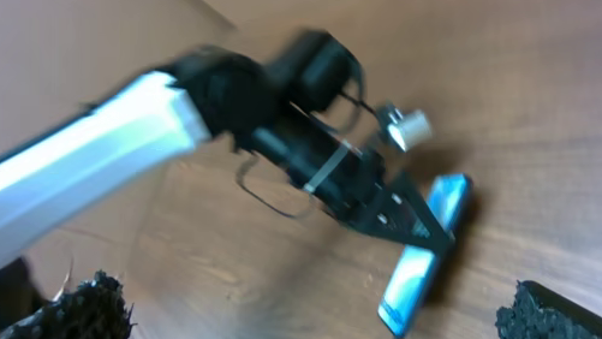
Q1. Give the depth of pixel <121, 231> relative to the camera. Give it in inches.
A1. Approximately 39.4 in.

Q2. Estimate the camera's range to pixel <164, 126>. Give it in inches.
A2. It's roughly 11.8 in from the lens.

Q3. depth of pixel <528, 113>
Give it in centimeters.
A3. Its depth is about 38.0 cm.

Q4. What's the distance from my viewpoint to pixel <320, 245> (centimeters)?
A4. 52.7 cm.

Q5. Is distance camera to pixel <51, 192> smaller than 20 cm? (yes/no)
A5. No.

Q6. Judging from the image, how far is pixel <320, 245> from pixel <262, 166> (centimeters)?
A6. The distance is about 22.8 cm.

